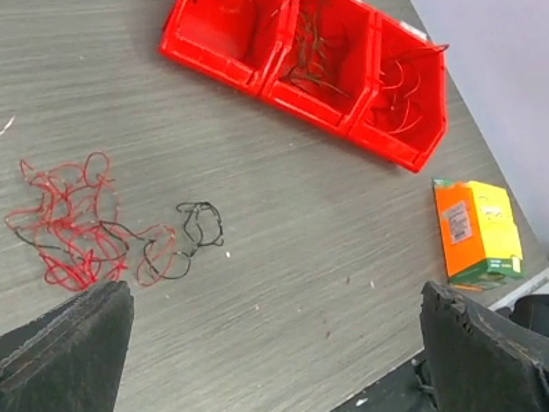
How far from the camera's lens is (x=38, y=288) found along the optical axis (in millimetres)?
461

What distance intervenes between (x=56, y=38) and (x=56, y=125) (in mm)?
102

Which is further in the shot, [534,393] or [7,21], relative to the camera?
[7,21]

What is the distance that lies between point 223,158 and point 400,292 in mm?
268

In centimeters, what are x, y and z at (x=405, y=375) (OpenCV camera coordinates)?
(15.1, 19.5, 61.2)

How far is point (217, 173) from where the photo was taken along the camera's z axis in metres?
0.59

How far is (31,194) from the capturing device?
1.607ft

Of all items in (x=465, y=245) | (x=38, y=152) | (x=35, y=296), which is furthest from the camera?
(x=465, y=245)

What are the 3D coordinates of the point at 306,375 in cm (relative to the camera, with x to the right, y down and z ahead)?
(3.3, 17.5, 55.2)

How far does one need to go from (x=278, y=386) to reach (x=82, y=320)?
1.477 ft

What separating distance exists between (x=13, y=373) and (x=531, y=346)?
0.09 meters

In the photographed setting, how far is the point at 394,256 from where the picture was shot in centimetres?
67.4

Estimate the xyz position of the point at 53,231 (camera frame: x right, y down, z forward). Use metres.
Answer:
(-0.196, 0.023, 0.485)

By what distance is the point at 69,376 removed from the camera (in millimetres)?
105

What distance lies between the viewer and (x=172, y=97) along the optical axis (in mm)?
603

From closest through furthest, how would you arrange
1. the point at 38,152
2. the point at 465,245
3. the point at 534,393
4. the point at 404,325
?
the point at 534,393
the point at 38,152
the point at 404,325
the point at 465,245

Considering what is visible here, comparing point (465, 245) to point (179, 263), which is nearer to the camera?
point (179, 263)

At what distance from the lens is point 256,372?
526 millimetres

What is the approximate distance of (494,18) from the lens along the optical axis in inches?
33.96

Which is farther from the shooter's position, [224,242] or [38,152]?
[224,242]

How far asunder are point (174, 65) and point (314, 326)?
0.33m

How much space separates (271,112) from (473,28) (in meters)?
0.44

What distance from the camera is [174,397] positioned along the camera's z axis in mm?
480
